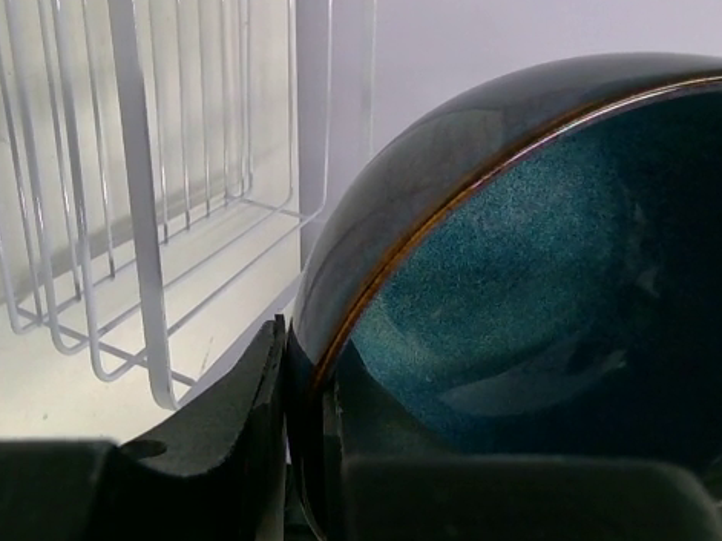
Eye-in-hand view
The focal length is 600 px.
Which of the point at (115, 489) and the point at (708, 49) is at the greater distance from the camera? The point at (708, 49) sits farther back.
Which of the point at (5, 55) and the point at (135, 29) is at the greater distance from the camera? The point at (5, 55) sits farther back.
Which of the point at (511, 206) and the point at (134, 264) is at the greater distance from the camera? The point at (134, 264) sits farther back.
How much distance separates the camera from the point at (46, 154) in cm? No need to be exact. It's 30 cm away.
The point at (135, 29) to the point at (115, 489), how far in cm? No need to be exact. Estimated: 19 cm.
